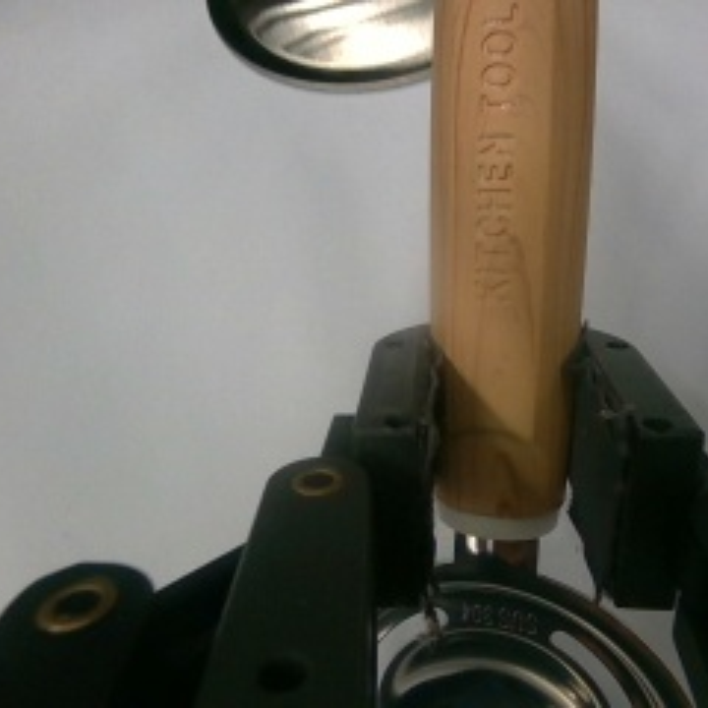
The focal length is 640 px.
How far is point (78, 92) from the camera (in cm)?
25.0
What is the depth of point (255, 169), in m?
0.218
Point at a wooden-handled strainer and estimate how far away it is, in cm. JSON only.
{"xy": [508, 266], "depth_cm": 9.2}
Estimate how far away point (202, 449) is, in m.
0.185
